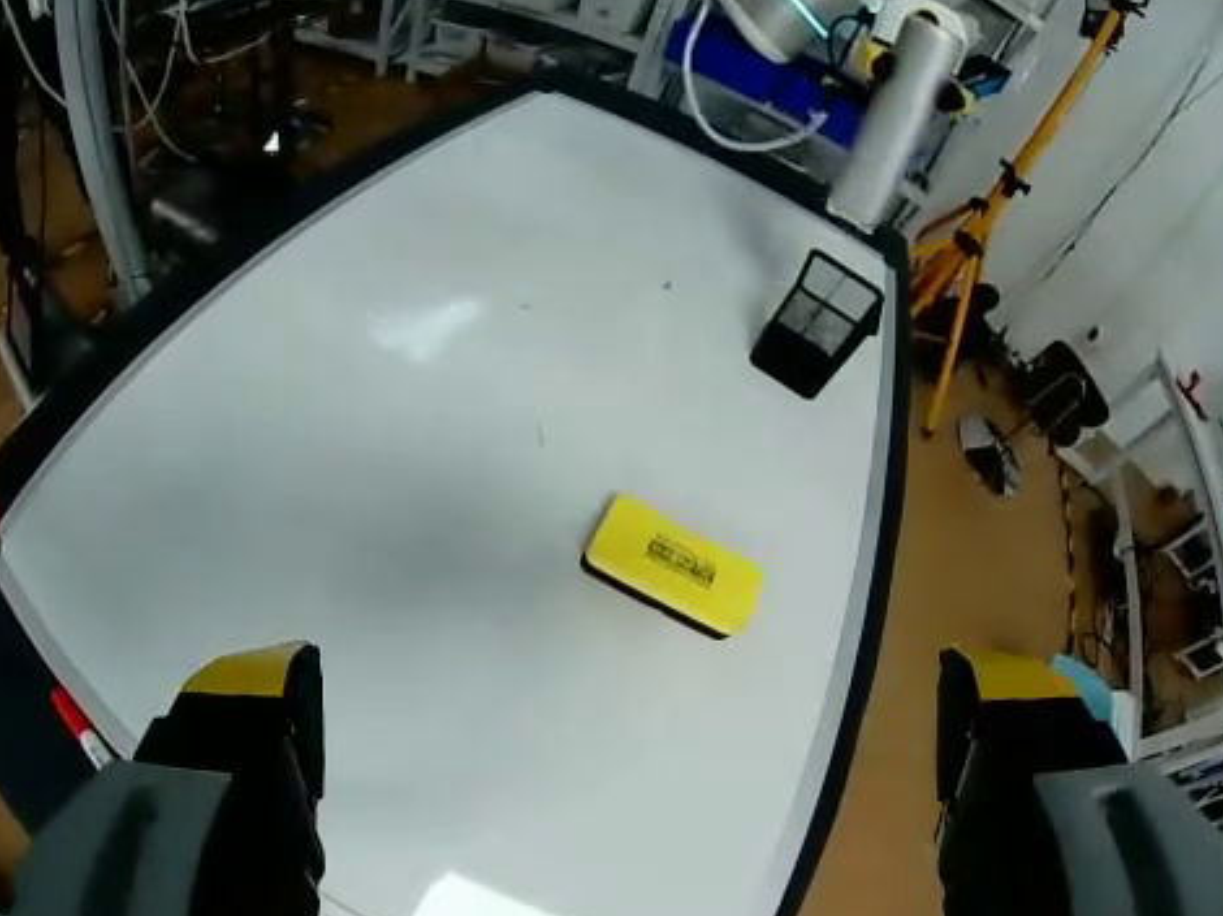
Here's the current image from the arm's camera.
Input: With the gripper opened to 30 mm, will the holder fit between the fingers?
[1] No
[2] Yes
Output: [1] No
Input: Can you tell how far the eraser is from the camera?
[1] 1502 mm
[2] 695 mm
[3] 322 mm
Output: [3] 322 mm
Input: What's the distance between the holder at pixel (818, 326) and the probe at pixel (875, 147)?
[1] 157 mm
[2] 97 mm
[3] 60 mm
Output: [1] 157 mm
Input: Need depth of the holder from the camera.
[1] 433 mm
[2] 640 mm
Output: [1] 433 mm
